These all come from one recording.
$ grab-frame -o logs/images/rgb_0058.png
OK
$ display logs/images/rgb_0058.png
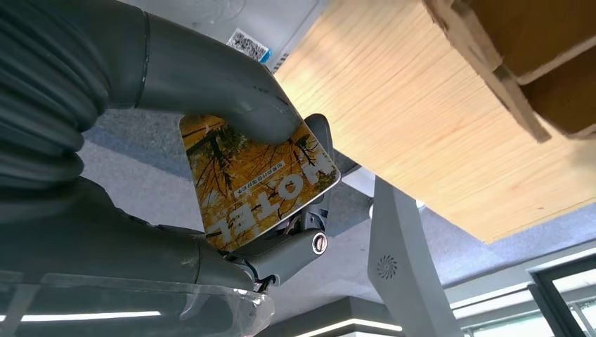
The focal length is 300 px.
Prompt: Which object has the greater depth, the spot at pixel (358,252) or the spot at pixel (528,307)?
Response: The spot at pixel (528,307), I'd say.

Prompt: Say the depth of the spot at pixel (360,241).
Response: Roughly 2.26m from the viewpoint.

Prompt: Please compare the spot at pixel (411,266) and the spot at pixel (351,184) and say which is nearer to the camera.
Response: That would be the spot at pixel (411,266).

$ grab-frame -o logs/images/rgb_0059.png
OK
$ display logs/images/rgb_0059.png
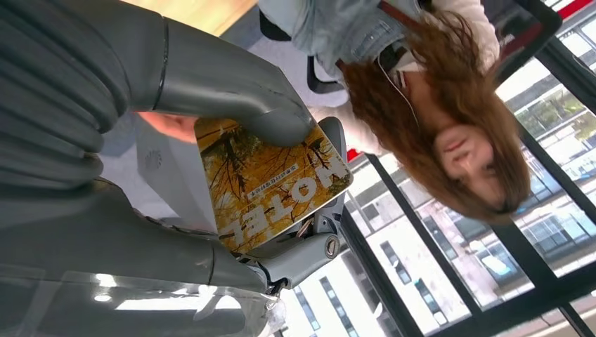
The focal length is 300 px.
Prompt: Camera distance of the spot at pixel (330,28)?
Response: The camera is 0.76m from the spot at pixel (330,28).

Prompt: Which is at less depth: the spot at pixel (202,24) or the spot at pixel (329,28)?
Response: The spot at pixel (202,24).

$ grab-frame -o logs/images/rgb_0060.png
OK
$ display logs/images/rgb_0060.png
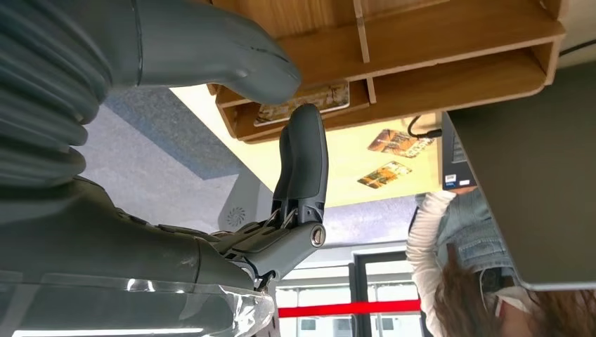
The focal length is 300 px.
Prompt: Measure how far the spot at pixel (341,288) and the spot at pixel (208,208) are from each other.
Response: Roughly 2.44m.

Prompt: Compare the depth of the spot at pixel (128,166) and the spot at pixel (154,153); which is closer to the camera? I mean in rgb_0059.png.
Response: The spot at pixel (154,153), I think.

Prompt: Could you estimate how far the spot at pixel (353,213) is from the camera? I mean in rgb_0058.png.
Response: The depth is 1.96m.

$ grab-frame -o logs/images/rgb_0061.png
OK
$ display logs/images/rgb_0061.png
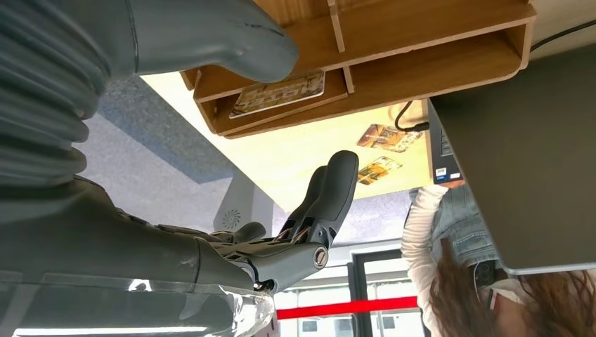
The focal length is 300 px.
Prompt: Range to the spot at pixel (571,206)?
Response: It's 0.18m away.

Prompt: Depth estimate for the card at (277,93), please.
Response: That's 0.17m.

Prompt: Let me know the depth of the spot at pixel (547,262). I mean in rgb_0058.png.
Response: The depth is 2.99m.

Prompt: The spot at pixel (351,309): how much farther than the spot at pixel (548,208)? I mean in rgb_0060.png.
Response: 1.24m farther.

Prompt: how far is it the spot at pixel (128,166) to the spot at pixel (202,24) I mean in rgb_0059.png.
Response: Around 1.99m, point to point.

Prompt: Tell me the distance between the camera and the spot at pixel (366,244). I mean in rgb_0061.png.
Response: Its depth is about 3.85m.

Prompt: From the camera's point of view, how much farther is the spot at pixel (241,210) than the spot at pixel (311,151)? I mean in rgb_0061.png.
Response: 0.92m.

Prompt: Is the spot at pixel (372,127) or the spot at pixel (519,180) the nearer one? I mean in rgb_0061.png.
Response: Going with the spot at pixel (519,180).

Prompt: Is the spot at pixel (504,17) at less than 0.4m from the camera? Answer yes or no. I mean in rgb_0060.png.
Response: yes

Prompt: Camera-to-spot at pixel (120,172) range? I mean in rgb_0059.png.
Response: 2.21m from the camera.

